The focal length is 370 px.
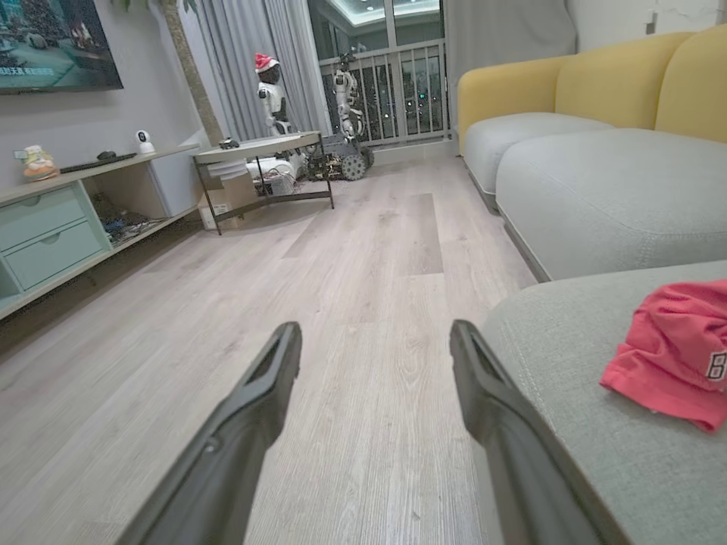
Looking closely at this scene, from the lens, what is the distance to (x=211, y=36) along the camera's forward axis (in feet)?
10.336

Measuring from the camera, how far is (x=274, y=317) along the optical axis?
124.3cm

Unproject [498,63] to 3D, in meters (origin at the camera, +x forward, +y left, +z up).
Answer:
(3.040, -1.105, 1.710)

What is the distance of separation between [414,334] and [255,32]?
131.31 inches

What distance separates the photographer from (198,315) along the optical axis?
1362mm

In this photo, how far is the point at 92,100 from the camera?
6.770ft

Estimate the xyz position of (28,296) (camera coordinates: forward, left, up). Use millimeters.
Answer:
(1339, 1188, -85)

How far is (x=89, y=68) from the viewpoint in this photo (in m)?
1.978

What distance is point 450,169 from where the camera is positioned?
9.438ft

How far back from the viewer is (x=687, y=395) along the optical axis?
0.856 feet

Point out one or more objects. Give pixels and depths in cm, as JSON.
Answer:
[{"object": "small table", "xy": [259, 148], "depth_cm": 213.4}, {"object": "low TV shelf", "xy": [2, 250], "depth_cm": 129.9}]

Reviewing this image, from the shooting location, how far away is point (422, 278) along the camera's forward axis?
4.308 ft

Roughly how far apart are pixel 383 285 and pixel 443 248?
1.162 feet

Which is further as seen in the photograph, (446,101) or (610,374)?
(446,101)

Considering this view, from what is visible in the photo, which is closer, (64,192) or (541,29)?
(64,192)

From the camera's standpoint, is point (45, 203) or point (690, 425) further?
point (45, 203)

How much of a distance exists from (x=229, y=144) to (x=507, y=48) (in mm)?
2314

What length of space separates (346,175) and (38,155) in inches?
78.52
